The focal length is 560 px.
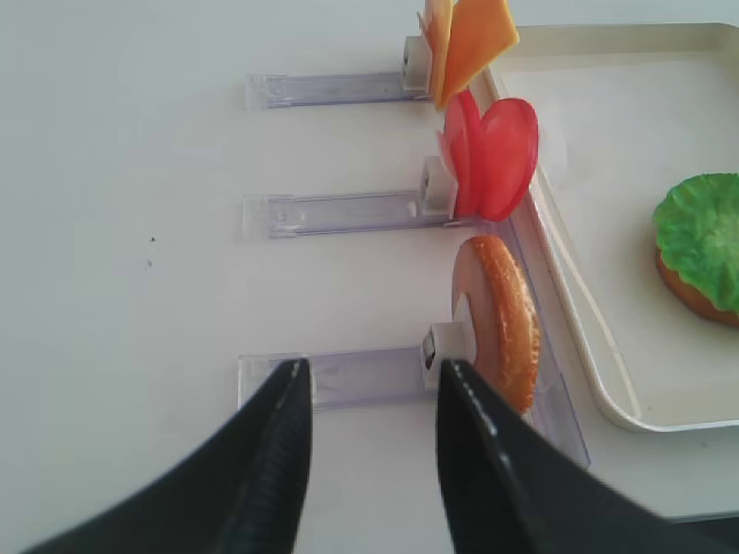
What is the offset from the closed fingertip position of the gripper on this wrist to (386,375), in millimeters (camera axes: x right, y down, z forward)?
(8, 44, 208)

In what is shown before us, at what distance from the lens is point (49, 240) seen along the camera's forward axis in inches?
14.99

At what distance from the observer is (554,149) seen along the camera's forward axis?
0.44m

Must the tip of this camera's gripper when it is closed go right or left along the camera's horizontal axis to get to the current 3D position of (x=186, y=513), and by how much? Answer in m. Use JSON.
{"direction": "left", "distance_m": 0.022}

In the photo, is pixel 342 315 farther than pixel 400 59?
No

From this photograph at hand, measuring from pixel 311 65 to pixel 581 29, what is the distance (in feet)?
0.78

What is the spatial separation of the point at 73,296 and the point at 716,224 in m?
0.42

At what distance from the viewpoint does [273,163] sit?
0.43m

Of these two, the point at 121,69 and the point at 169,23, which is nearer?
the point at 121,69

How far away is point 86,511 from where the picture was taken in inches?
11.20

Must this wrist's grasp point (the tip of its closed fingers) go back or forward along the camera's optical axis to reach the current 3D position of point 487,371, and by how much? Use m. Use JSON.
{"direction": "forward", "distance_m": 0.139}

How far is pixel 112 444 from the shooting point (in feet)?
1.00

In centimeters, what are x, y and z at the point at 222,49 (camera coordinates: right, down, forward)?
(-13.3, -18.2, 51.0)

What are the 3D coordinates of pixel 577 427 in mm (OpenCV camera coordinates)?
(115, 97, 315)

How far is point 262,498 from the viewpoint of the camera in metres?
0.07

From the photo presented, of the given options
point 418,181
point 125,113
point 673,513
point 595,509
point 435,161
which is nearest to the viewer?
point 595,509

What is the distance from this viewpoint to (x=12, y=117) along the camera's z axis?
0.45m

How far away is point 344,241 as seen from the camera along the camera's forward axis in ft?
1.27

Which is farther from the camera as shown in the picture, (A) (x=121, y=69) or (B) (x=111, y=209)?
(A) (x=121, y=69)

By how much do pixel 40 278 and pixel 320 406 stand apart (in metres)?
0.20

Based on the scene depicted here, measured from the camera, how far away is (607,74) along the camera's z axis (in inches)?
19.41

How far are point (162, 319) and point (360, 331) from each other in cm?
12.2

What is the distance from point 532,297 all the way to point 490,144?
102mm

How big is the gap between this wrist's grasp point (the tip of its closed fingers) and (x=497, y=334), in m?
0.14

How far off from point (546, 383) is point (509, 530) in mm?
279

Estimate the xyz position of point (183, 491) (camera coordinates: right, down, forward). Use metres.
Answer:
(-0.023, 0.029, 0.070)

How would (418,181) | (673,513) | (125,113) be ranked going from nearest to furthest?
(673,513)
(418,181)
(125,113)
